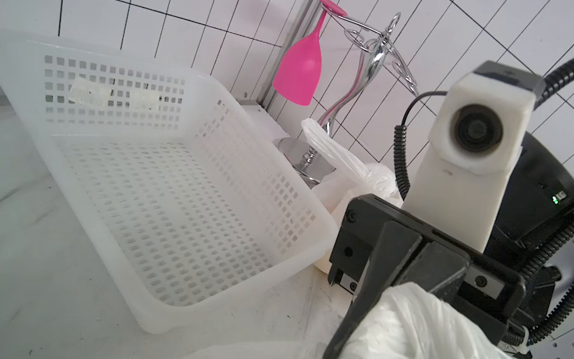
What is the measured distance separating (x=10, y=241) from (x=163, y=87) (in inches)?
9.99

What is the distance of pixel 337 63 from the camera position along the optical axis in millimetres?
728

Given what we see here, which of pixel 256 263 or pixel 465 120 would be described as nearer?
pixel 465 120

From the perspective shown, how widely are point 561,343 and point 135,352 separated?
49.2 centimetres

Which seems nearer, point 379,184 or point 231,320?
point 231,320

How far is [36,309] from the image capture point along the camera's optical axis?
28.7 cm

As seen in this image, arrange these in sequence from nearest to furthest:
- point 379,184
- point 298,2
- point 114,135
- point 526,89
point 526,89 < point 379,184 < point 114,135 < point 298,2

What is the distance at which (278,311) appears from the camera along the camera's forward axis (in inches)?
15.58

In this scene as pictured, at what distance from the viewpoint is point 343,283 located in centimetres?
19.2

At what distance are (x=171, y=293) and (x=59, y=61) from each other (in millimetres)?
273

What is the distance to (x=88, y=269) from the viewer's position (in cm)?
32.9

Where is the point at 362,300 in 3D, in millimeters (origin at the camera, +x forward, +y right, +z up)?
(112, 30, -45)

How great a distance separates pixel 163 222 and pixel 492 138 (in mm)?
384

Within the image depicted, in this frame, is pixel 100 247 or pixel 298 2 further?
pixel 298 2

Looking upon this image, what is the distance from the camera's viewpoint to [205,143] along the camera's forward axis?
52.8cm

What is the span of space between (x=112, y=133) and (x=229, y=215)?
185 millimetres

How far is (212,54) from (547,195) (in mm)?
615

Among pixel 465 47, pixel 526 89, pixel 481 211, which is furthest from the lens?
pixel 465 47

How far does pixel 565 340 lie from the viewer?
31.1 centimetres

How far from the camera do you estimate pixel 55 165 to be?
277 millimetres

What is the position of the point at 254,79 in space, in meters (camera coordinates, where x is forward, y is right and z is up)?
(0.790, -0.069, 0.227)

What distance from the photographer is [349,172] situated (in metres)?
0.429

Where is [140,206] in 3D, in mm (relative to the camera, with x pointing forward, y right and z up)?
(411, -179, -34)
